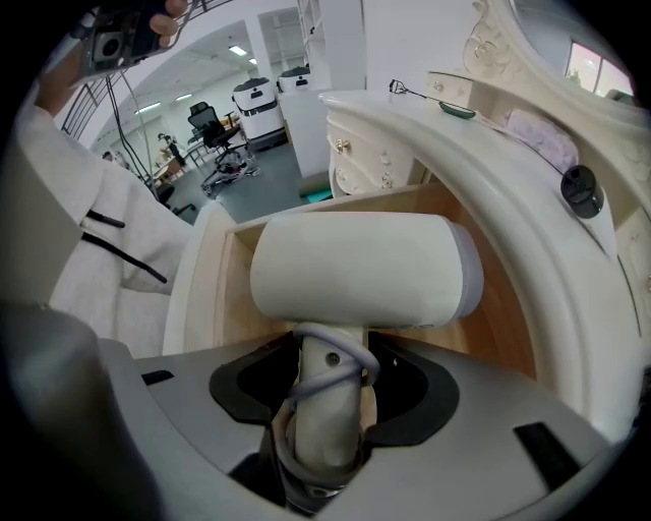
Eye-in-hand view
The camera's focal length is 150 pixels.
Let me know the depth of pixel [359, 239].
67 mm
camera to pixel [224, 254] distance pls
120 mm
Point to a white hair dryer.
[357, 269]
